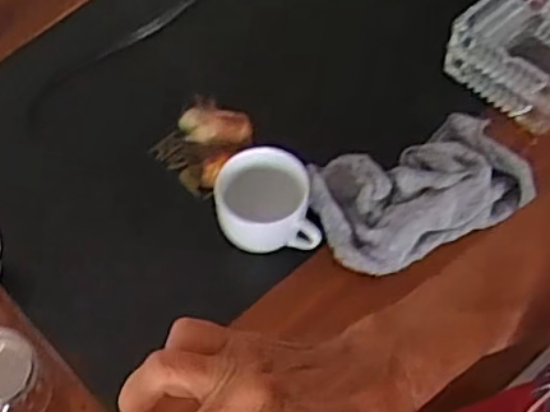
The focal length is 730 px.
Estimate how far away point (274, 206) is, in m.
0.601
